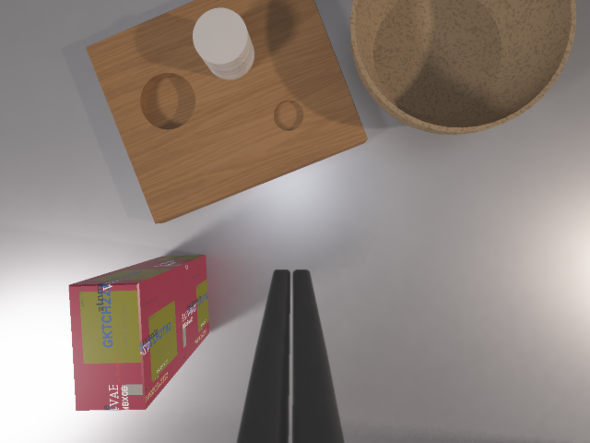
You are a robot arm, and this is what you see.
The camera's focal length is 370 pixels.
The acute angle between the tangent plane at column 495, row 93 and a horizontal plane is 52°.
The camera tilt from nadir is 3°.
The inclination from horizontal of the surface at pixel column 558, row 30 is 81°.
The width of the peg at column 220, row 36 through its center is 3.9 centimetres.
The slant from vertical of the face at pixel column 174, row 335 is 0°.
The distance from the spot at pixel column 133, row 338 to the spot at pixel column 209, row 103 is 18.4 centimetres.
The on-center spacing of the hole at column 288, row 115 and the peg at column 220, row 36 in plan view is 6.7 centimetres.
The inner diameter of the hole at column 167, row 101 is 4.5 centimetres.
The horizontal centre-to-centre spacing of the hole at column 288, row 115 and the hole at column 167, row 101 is 9.7 centimetres.
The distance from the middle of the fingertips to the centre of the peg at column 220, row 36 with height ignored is 15.8 centimetres.
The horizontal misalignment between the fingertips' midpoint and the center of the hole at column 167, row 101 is 15.5 centimetres.
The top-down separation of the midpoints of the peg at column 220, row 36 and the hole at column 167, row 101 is 6.1 centimetres.
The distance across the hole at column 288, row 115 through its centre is 2.4 centimetres.
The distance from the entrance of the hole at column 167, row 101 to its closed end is 1.0 centimetres.
